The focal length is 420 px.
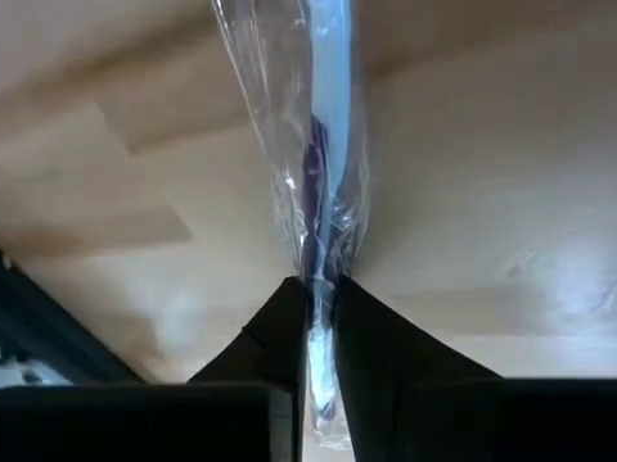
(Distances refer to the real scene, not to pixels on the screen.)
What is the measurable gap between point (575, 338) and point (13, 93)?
0.459 feet

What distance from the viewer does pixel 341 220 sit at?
0.09 meters

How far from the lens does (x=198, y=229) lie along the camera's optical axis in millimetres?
105

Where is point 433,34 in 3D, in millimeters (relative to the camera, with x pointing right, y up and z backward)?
(18, 29, -62)

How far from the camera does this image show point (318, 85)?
0.07 metres

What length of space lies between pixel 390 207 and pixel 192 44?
4.8 centimetres

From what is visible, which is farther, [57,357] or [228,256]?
[57,357]

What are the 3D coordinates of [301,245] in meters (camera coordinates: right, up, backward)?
(-0.002, -0.003, -0.094)

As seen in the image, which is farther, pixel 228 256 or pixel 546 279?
pixel 228 256

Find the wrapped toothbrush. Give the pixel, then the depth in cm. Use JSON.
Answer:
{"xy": [319, 279], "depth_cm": 9.5}

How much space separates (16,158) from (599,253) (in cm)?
13.6

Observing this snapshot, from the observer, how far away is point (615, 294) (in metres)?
0.09

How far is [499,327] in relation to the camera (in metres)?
0.10

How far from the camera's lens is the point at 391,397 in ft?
0.21

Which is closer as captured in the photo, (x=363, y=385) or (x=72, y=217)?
(x=363, y=385)

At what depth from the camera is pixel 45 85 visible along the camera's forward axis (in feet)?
0.28

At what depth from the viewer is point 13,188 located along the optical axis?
114 millimetres

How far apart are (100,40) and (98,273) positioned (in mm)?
81
